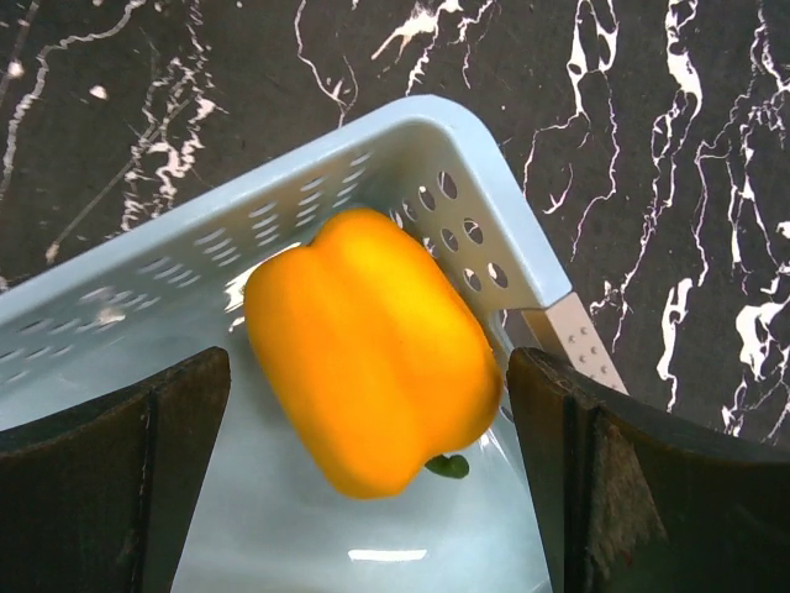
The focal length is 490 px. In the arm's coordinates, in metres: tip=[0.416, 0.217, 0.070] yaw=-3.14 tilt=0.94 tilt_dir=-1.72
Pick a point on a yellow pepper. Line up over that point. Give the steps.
Yellow pepper: at (374, 355)
Spot straight below the gripper: (369, 355)
Offset right in the picture ≈ -0.001 m
Offset up in the picture ≈ 0.001 m
Picture right, in the arm's axes = (cos(yaw), sin(yaw)) = (cos(-3.14), sin(-3.14)) = (-1.000, -0.002)
Picture up, in the arm's axes = (-sin(yaw), cos(yaw)) = (0.002, -1.000)
Move = offset right × picture right + offset up × picture up = -0.001 × (-1.000, -0.002) + 0.001 × (0.002, -1.000) = (0.001, -0.001) m
Target = tip + move = (0.416, 0.217) + (0.001, -0.001) = (0.417, 0.216) m
Distance to move = √(0.001² + (-0.001)²) = 0.001 m
Already lined up (within 0.02 m)? 0.001 < 0.02, so yes
